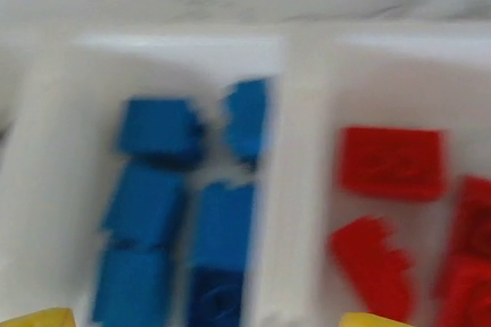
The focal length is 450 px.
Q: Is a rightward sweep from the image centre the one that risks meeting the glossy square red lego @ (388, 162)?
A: yes
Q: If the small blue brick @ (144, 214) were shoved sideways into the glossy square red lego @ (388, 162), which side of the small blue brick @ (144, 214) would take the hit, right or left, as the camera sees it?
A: right
